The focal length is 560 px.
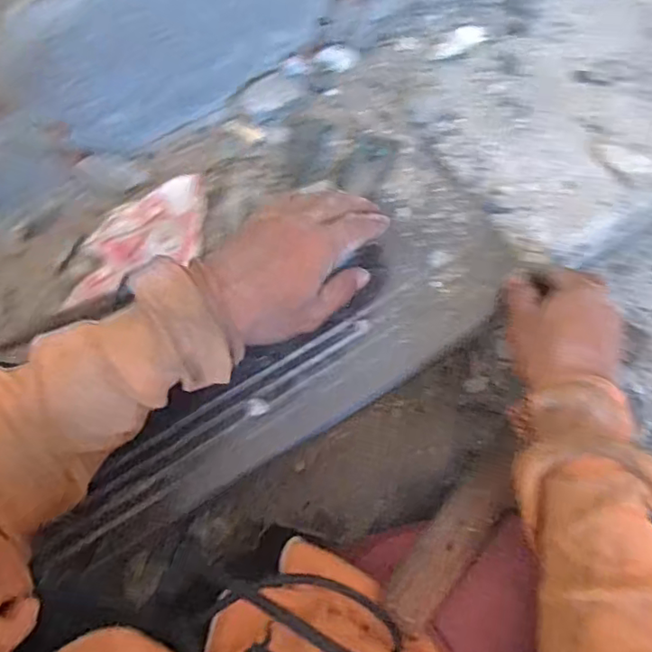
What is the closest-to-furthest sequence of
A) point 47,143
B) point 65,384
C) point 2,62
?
point 65,384 → point 2,62 → point 47,143

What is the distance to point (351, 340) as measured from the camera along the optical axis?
1.461 feet

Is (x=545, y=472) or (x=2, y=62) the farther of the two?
(x=2, y=62)

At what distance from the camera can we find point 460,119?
19.03 inches

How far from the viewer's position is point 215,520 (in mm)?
589

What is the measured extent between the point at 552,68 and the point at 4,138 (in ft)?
1.517

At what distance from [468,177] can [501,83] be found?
103 millimetres

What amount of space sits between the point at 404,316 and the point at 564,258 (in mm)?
155

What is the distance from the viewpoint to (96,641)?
0.281 meters

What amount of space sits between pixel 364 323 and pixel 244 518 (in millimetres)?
268

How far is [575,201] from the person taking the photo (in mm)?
460

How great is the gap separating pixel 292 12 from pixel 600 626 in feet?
1.534

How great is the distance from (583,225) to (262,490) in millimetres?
403

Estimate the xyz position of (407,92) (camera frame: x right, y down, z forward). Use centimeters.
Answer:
(7.6, -21.5, 49.5)

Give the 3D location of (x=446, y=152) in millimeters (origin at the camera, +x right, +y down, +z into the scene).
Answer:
(108, -153, 477)

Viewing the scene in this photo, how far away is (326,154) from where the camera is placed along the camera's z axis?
0.481m

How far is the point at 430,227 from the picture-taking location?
45.5 centimetres

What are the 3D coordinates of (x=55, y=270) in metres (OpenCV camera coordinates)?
(-0.221, -0.048, 0.483)

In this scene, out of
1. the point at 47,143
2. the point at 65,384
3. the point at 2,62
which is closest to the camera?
the point at 65,384

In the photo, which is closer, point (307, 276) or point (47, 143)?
point (307, 276)

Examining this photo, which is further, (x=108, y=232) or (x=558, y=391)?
(x=108, y=232)

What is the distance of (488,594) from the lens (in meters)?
0.398

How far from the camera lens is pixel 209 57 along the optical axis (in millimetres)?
449
